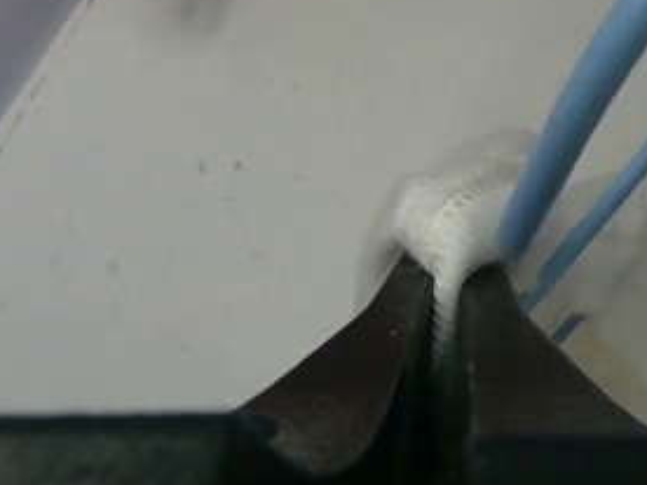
Point (369,329) is at a depth of 10.4cm.
Relative to the camera, point (324,376) sits at a depth of 9.2cm.
From the lens, point (577,10) is about 61.6cm away.
Along the camera's viewing axis, point (17,101) is 75.9cm out.
Point (343,50) lies at roughly 67.2cm from the camera.
From the lens, point (73,181) is about 71.4cm away.
The estimated depth of point (123,45) from the camera is 74.3cm.
